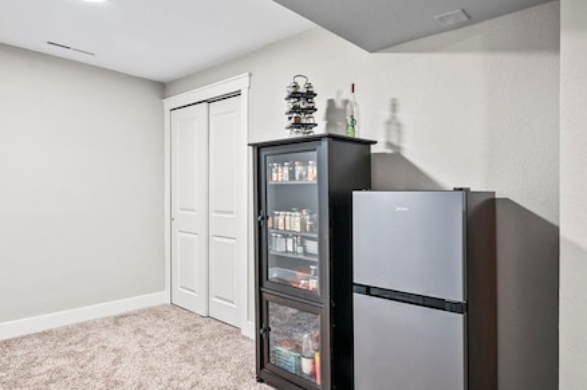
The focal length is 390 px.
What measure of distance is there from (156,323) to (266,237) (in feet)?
6.00

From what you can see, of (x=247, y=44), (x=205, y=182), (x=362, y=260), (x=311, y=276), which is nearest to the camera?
(x=362, y=260)

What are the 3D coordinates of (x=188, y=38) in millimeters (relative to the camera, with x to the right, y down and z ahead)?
(-859, -1268, 3144)

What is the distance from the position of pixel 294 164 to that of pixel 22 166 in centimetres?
259

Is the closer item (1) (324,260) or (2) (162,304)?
(1) (324,260)

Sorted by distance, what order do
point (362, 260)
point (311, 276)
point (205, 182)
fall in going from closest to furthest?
point (362, 260), point (311, 276), point (205, 182)

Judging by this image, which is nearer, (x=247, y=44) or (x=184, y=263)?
(x=247, y=44)

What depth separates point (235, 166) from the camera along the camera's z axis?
12.0ft

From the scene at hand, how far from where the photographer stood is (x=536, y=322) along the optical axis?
2032 mm

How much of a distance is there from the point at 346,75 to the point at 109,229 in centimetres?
287

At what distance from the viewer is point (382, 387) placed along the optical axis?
1.93m

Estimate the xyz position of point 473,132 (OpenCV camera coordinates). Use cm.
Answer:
(99, -35, 223)

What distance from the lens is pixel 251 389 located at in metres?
2.53

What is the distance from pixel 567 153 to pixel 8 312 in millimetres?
4171

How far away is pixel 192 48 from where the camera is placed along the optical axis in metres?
3.38

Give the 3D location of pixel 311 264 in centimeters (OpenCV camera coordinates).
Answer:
(11, 46, 258)

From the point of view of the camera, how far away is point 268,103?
3360mm

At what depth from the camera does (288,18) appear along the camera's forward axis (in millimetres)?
2829

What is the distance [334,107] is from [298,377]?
1850mm

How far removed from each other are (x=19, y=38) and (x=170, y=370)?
292cm

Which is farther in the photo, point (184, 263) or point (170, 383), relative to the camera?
point (184, 263)

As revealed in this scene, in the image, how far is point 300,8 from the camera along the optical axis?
204 centimetres

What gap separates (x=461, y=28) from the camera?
7.43ft
